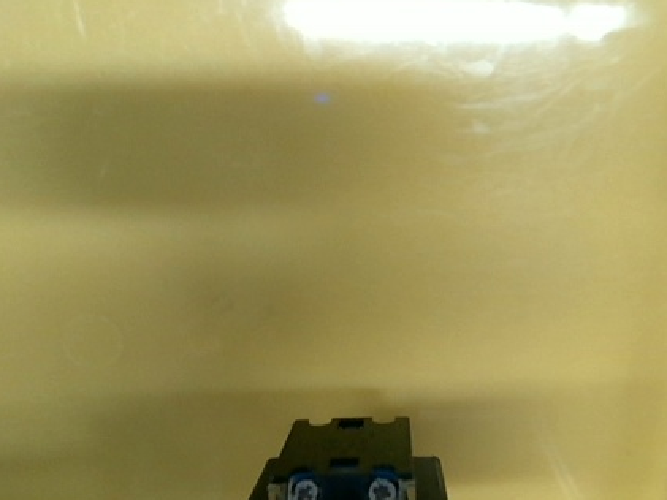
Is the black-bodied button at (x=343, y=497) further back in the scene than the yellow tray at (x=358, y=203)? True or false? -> False.
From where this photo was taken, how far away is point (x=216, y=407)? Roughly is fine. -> 17 centimetres.
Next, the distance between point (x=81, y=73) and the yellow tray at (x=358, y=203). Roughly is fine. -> 7 centimetres.
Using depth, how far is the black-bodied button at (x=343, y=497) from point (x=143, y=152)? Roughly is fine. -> 9 centimetres.
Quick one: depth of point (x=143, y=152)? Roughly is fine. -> 15 centimetres.
